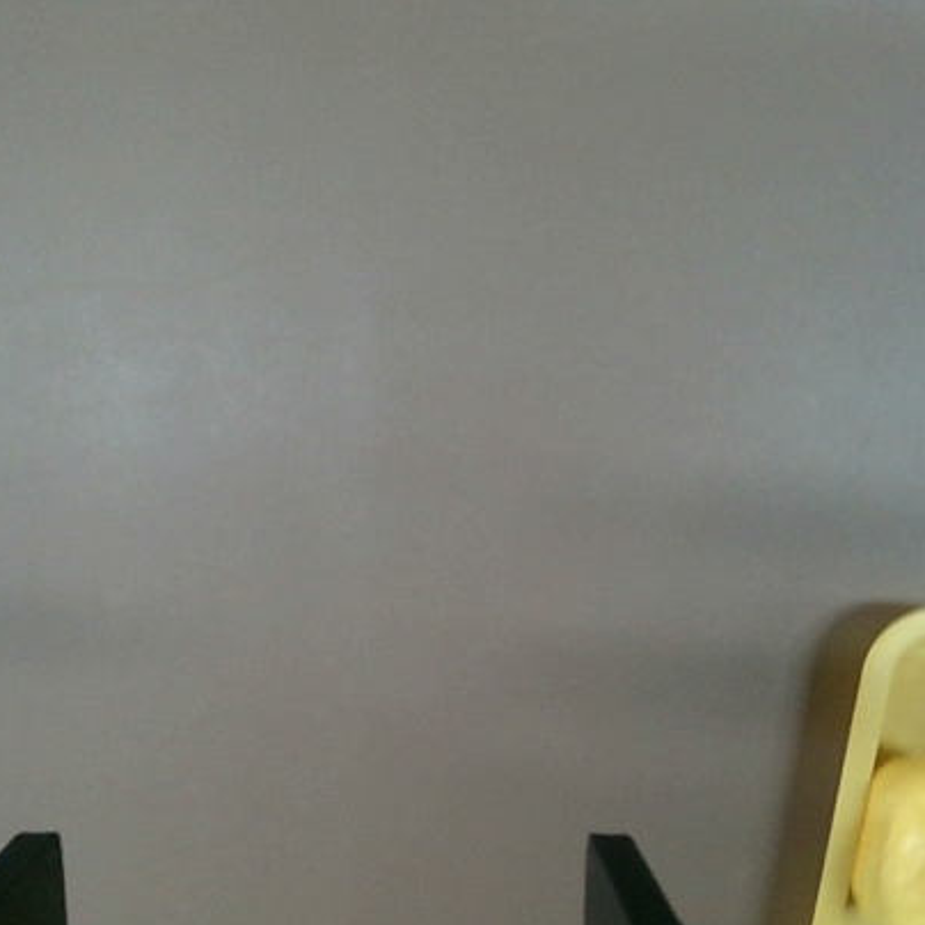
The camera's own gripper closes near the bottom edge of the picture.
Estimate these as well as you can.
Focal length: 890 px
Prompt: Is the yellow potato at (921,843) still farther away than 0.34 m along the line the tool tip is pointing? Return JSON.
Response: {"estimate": false}

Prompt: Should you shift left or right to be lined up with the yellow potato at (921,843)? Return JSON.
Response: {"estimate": "right"}

